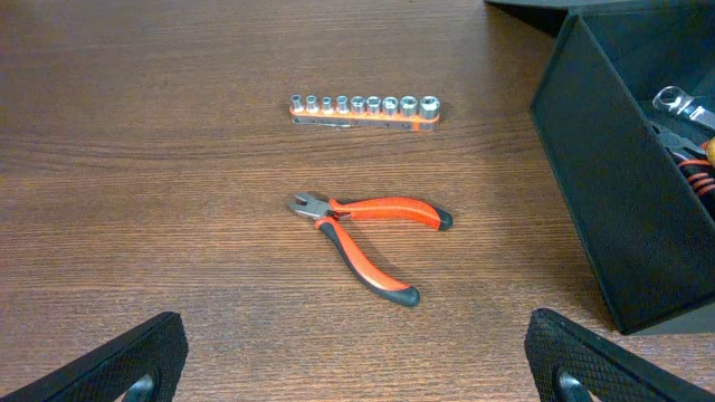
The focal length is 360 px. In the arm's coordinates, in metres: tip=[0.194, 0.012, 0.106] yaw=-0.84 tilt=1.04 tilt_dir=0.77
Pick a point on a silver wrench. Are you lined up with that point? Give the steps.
Silver wrench: pixel (674, 101)
Going straight down, the gripper lands at: (370, 386)
Error right in the image ≈ 0.237 m
Error up in the image ≈ 0.194 m
Image right, in the arm's axes = (cos(yaw), sin(yaw)) = (cos(-0.84), sin(-0.84)) = (0.667, -0.745)
Image up, in the arm's axes = (-sin(yaw), cos(yaw)) = (0.745, 0.667)
Move = error right × image right + error up × image up = 0.237 × (0.667, -0.745) + 0.194 × (0.745, 0.667) = (0.303, -0.047) m
Goal = tip + move = (0.194, 0.012) + (0.303, -0.047) = (0.497, -0.035) m
Length of the move = √(0.303² + (-0.047)²) = 0.307 m
Lined up (within 0.02 m)? 0.307 ≥ 0.02, so no
